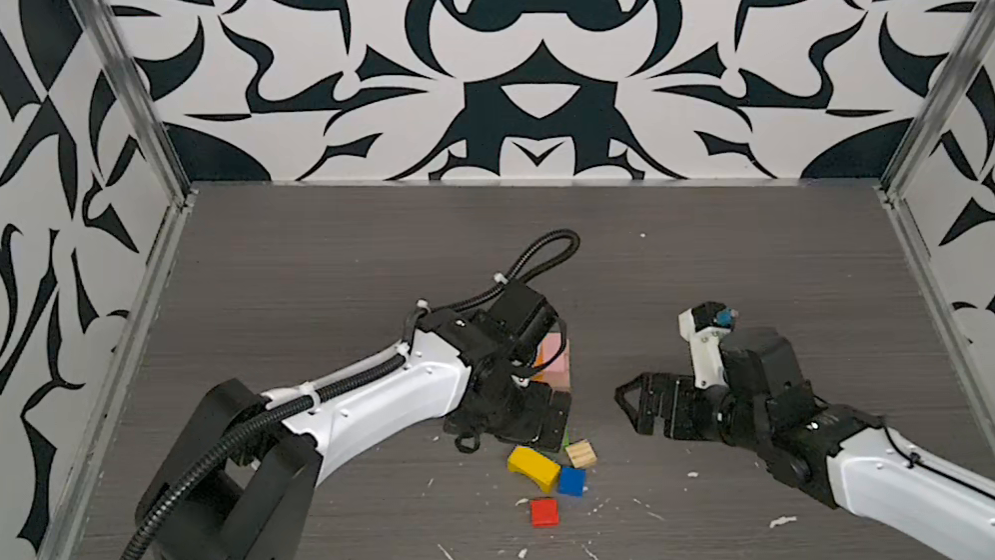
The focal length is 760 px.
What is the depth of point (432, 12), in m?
1.051
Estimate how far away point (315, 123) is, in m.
1.189
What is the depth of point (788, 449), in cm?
65.1
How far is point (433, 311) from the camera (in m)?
0.673
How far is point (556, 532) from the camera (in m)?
0.879
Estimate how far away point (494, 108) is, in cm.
116.7
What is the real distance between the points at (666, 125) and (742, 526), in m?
0.614
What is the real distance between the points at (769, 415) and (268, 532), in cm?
43.8
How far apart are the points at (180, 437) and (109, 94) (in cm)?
78.6
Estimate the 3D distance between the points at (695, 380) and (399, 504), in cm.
38.4
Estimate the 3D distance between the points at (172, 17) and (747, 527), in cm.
99.5
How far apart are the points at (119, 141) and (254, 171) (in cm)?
20.8
